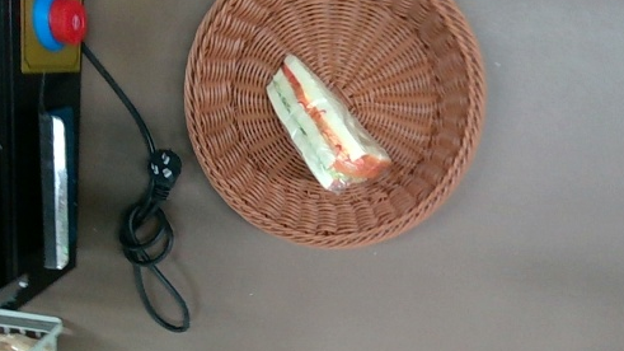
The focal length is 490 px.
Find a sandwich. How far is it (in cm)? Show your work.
Pixel: (323, 139)
Edges: (296, 146), (342, 106)
Apparent size = sqrt((342 - 296)^2 + (146 - 106)^2) = 61 px
Real size ≈ 5.6 cm
Depth = focal length * real size / apparent size = 490 * 5.6 / 61 = 45.0 cm
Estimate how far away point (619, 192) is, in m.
0.557
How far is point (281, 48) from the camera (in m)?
0.504
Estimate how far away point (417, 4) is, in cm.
46.6
